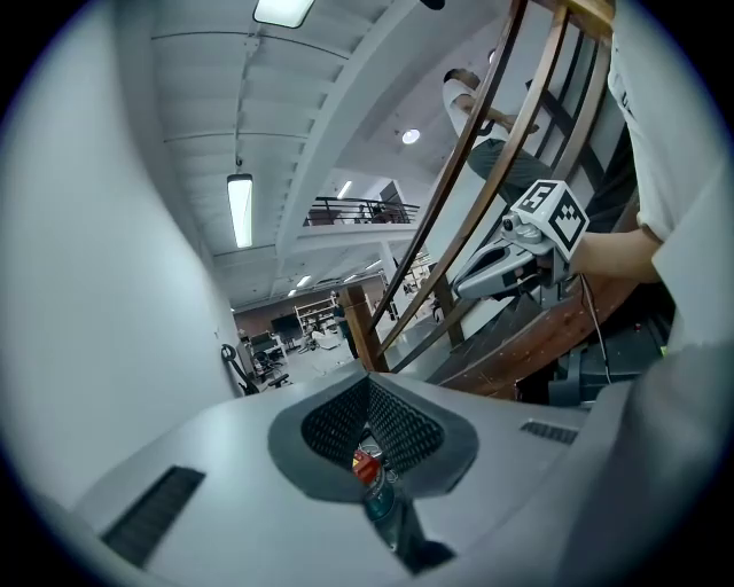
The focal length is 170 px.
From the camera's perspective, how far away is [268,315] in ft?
17.938

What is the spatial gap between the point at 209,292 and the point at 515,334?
283.2 cm

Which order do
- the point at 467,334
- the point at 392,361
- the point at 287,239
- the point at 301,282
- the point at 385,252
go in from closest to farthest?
the point at 467,334, the point at 287,239, the point at 392,361, the point at 385,252, the point at 301,282

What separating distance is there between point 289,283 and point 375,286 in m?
2.993

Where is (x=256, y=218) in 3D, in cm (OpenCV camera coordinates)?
(-145.9, -96.2, 196.9)

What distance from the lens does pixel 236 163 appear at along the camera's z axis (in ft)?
3.480

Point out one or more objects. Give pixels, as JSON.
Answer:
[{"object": "vacuum", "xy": [367, 466]}]

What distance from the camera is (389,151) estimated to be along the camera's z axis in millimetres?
4157

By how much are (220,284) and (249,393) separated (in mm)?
2070

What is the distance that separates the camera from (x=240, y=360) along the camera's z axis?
2344mm

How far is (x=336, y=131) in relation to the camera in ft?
3.250

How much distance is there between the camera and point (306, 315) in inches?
223.08

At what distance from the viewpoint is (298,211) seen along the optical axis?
1885 millimetres

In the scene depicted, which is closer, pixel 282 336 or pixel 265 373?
pixel 265 373

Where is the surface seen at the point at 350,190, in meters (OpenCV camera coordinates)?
(-0.483, -2.994, 4.736)

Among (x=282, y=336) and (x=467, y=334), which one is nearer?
(x=467, y=334)

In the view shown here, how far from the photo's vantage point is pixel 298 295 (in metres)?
5.969

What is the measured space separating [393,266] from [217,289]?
12.231 ft
